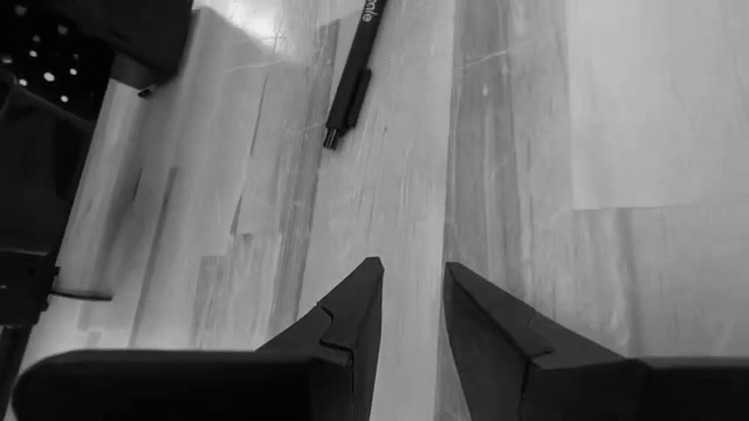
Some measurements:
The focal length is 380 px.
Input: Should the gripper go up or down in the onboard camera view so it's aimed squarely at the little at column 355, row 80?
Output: up
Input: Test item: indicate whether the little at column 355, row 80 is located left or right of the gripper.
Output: left
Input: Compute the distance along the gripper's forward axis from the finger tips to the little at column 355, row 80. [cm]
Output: 9.8 cm
